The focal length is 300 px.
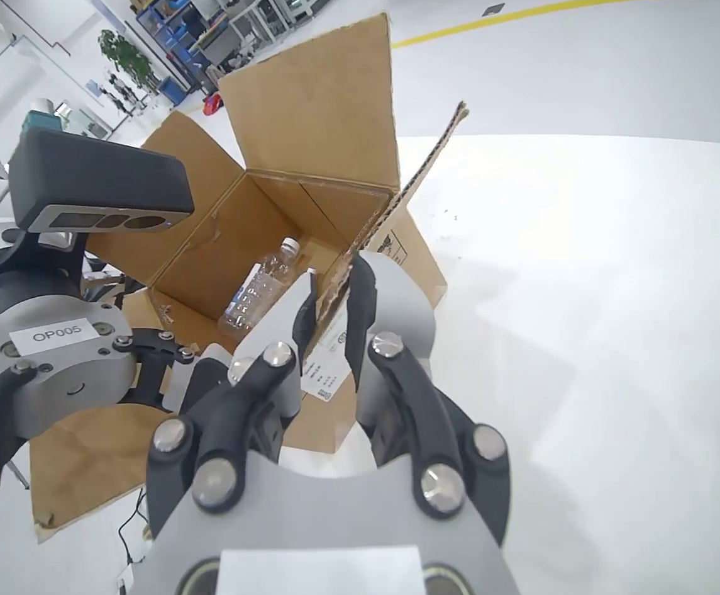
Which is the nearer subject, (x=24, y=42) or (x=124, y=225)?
(x=124, y=225)

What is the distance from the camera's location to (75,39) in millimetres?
4373

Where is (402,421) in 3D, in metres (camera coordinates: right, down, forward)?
(0.010, 0.031, 0.077)

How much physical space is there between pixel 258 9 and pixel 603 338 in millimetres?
5902

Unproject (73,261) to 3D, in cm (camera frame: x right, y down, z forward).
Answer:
(-18.0, -2.2, 16.9)

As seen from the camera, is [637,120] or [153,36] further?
[153,36]

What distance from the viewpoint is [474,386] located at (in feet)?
1.002

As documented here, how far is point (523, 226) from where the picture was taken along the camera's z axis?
35.5 centimetres

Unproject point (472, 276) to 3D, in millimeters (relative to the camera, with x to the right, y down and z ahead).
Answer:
(128, -24, 359)

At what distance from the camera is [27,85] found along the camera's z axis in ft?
14.136

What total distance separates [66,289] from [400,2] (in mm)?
3641

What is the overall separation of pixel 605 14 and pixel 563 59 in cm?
36.1

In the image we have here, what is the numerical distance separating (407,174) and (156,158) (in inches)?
16.78

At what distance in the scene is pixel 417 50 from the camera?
196.4 cm

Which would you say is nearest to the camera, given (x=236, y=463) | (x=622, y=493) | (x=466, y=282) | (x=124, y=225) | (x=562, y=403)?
(x=236, y=463)

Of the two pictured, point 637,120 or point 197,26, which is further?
point 197,26

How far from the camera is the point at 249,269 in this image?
451 millimetres

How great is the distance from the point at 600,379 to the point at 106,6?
7.780m

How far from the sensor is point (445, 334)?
0.343 meters

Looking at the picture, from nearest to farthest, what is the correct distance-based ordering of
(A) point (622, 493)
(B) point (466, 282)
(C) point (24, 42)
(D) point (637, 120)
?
(A) point (622, 493) → (B) point (466, 282) → (D) point (637, 120) → (C) point (24, 42)

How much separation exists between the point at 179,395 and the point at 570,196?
42.0 cm

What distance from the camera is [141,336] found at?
166 mm

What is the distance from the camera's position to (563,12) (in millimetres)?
1431
